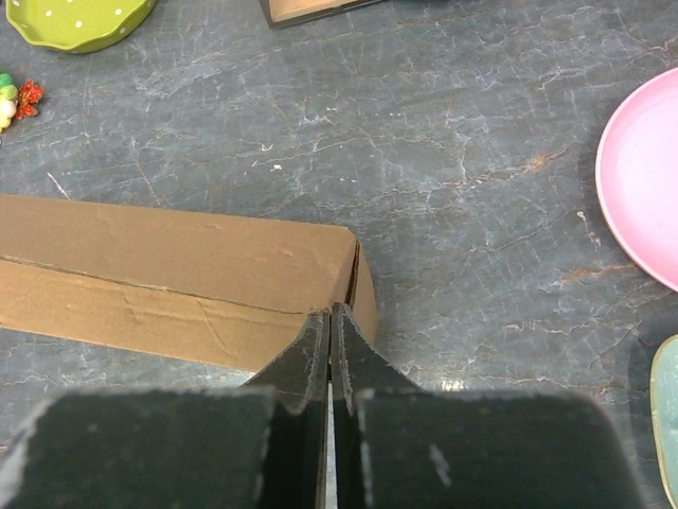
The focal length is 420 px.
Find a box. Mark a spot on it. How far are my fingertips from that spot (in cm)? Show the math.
Where the fingertips would meet: pixel (331, 313), depth: about 14.9 cm
Box: pixel (213, 288), depth: about 16.5 cm
Ahead = object depth - fingertip depth = 16.5 - 14.9 = 1.6 cm
Right of the fingertips: about -4.7 cm
Down from the fingertips: about -0.7 cm
Distance = sqrt(ahead^2 + right^2 + down^2) = sqrt(1.6^2 + (-4.7)^2 + (-0.7)^2) = 5.0 cm
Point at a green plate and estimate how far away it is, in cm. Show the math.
Position in the image: (664, 365)
Edges: (663, 343), (663, 484)
Apparent size = 484 - 343 = 141 px
Physical size: about 9.0 cm
Depth = focal length * physical size / apparent size = 420 * 9.0 / 141 = 26.8 cm
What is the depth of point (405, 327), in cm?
33.9
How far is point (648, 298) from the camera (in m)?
0.314
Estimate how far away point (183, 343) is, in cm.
17.5
